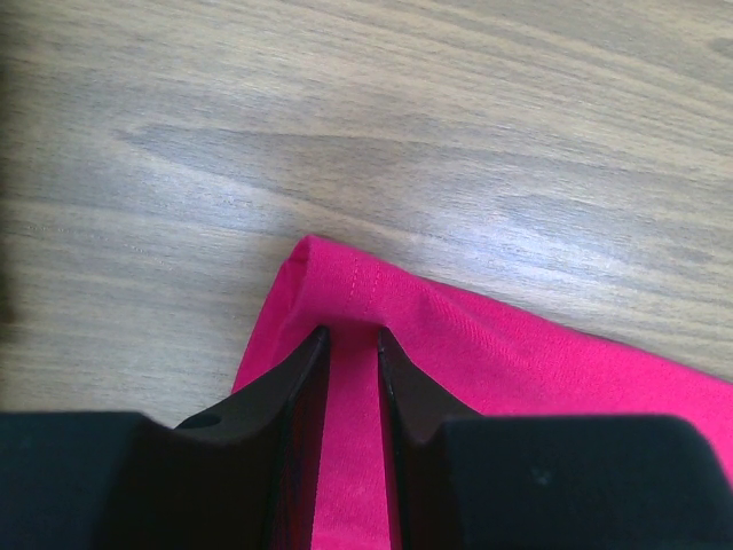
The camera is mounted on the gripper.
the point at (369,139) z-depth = 5.7 inches
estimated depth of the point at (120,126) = 5.3 inches
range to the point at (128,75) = 5.2 inches
